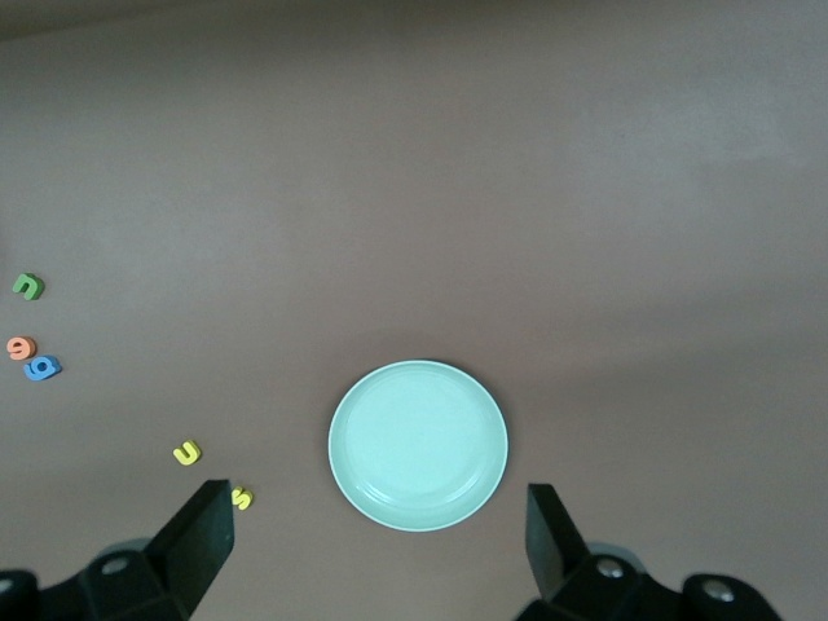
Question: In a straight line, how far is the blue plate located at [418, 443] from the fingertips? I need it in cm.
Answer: about 41.8 centimetres

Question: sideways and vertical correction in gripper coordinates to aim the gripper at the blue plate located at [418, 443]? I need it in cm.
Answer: right: 1.6 centimetres; down: 13.6 centimetres

